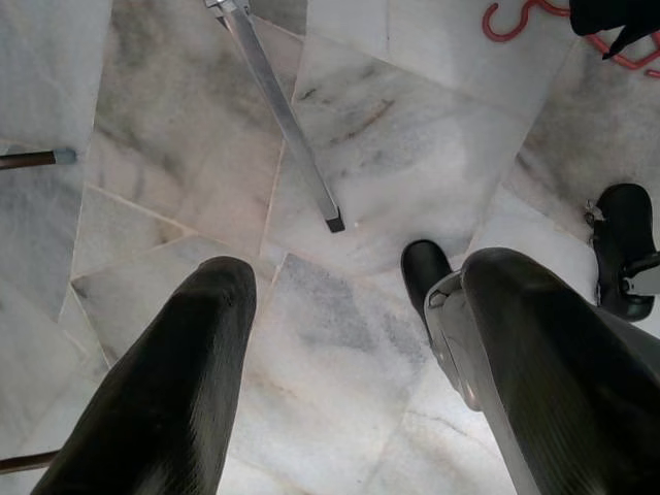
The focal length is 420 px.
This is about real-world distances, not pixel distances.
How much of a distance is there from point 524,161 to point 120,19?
2.135ft

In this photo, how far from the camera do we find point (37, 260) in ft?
2.316

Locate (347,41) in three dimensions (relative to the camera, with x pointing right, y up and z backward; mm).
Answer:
(21, 304, -604)

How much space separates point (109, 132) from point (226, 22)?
43.9 centimetres

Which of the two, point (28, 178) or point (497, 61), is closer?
point (497, 61)

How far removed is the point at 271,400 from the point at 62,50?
2.149ft

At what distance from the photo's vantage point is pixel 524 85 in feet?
1.914

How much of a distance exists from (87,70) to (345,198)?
0.463m

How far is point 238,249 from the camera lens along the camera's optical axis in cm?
65.6

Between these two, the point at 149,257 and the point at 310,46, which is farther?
the point at 149,257

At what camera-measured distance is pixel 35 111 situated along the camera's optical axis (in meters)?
0.677

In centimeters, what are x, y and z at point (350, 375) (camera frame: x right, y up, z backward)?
(2.7, -19.7, -65.4)

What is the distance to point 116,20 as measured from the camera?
0.645 m

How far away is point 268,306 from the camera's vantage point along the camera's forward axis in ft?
2.162

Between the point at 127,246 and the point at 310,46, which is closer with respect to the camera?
the point at 310,46

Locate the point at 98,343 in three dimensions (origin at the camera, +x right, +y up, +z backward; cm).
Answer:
(-40.0, -16.0, -71.0)

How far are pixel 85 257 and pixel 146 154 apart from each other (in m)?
0.206

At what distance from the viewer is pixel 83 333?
71.2 centimetres

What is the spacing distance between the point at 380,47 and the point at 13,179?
63.4 centimetres

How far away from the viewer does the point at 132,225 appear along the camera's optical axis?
26.66 inches

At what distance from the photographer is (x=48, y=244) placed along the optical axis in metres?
0.701
